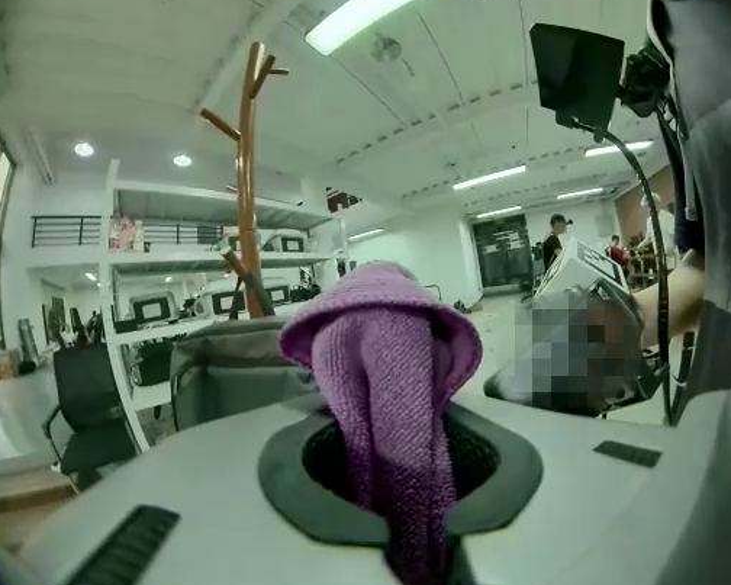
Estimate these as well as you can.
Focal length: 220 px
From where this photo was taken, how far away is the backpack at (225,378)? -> The depth of the backpack at (225,378) is 0.28 m.
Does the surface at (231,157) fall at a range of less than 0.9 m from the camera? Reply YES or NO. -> NO
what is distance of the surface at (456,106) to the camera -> The camera sees the surface at (456,106) at a depth of 1.82 m.
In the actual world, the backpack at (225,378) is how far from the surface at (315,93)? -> In the real scene, the backpack at (225,378) and the surface at (315,93) are separated by 2.39 m, point to point.
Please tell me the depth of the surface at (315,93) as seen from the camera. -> The surface at (315,93) has a depth from the camera of 1.60 m.
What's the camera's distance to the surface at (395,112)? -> The distance from the camera to the surface at (395,112) is 1.95 m.
